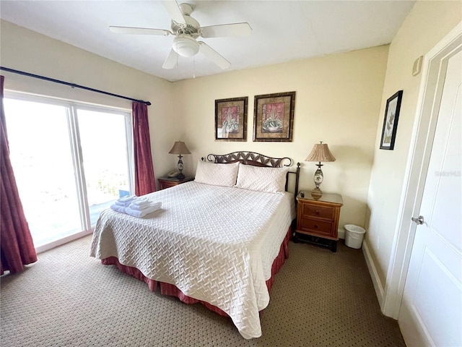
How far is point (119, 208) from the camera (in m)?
1.936
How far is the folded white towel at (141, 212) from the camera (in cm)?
182.2
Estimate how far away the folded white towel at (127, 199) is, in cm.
208.2
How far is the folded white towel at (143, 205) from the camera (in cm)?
186.1
